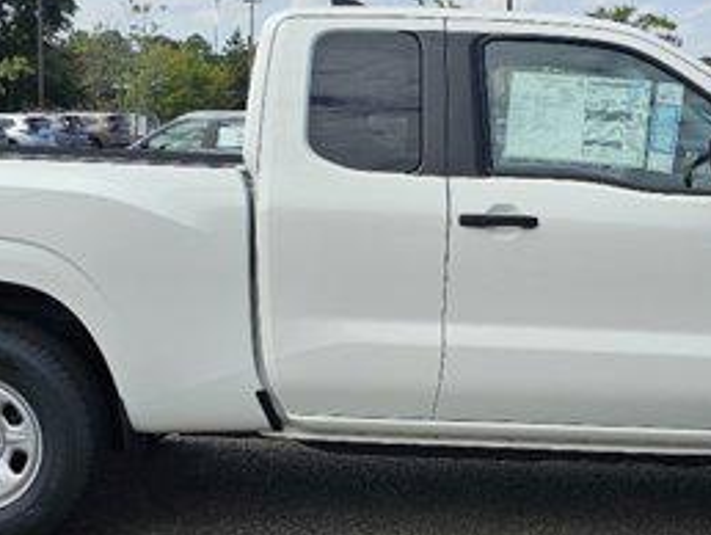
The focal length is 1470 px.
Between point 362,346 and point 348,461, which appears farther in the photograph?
point 348,461

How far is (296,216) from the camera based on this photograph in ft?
16.2

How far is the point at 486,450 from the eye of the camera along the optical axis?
501 centimetres

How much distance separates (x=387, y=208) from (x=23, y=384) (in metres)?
1.37

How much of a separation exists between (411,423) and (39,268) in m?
1.35

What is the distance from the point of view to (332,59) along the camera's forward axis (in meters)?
5.15

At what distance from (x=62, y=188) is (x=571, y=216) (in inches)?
66.8

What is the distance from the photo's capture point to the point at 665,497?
596 cm

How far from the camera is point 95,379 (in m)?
5.21

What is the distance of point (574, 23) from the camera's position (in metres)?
5.08

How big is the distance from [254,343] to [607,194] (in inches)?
50.6

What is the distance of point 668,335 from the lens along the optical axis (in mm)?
4839

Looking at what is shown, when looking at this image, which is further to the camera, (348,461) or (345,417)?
(348,461)

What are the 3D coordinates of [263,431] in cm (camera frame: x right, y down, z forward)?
(-32, 57, 510)

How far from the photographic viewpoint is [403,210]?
4.90m

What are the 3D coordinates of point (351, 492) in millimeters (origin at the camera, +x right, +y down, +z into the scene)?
(-17, 933, 6057)

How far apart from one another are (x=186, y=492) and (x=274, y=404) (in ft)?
3.99

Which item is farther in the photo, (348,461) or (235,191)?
(348,461)

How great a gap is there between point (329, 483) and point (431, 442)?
127 cm

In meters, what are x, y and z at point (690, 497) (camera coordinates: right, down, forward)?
(1.39, 0.95, 5.96)

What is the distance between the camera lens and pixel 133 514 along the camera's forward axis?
5731 millimetres
